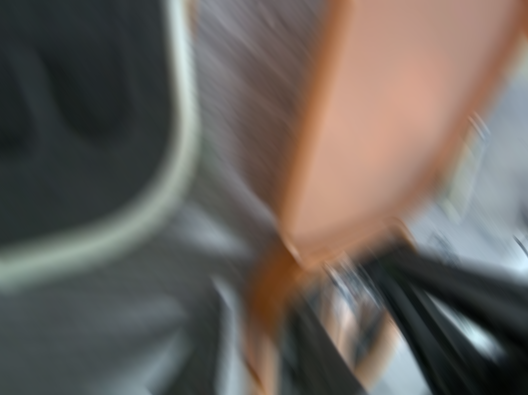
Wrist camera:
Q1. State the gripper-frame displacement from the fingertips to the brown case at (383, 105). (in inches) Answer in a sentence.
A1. My fingers reach the brown case at (383, 105) once I move 1.6 in to the right, 2.9 in up and 0.5 in forward.

